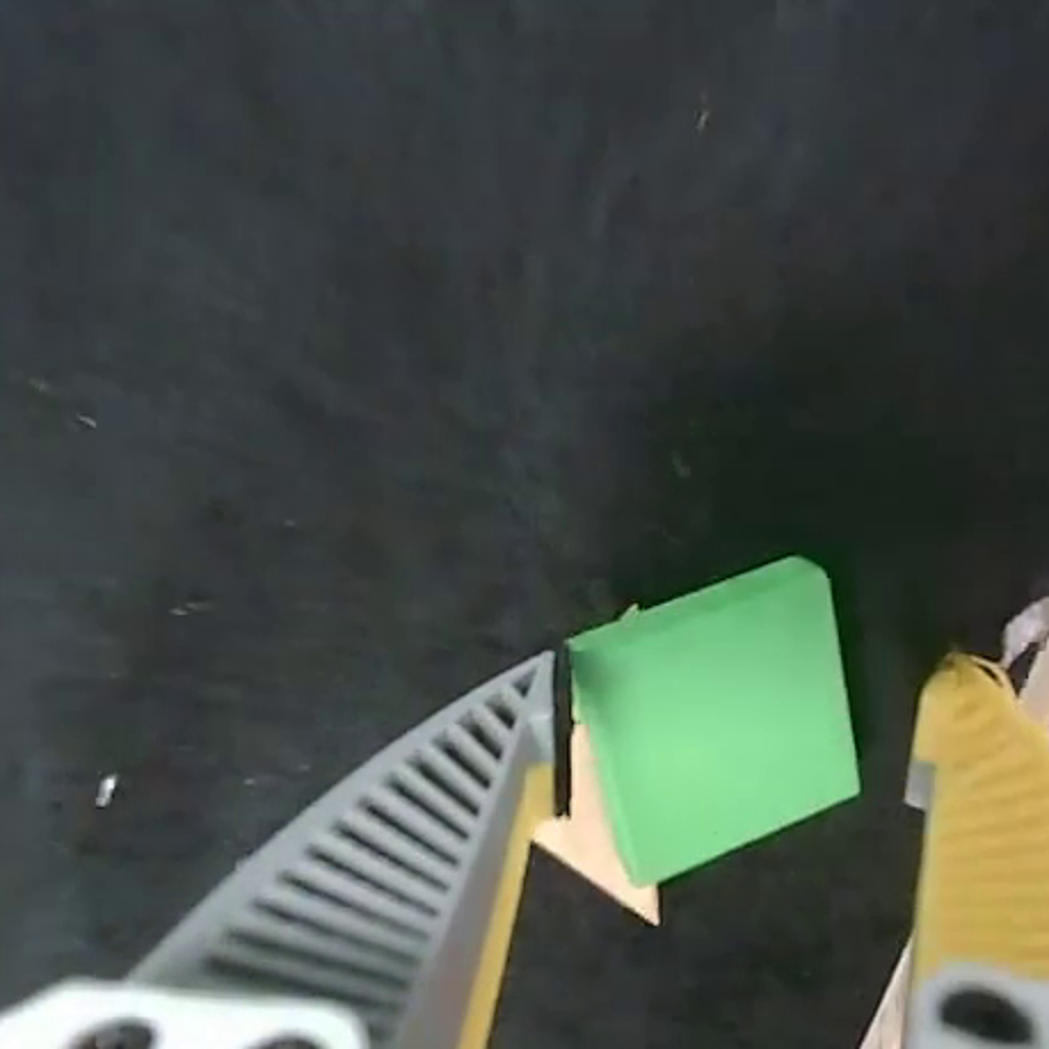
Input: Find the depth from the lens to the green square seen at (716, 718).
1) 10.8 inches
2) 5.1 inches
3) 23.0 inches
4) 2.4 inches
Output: 2
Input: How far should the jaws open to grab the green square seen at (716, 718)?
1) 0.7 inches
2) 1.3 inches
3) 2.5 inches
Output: 2
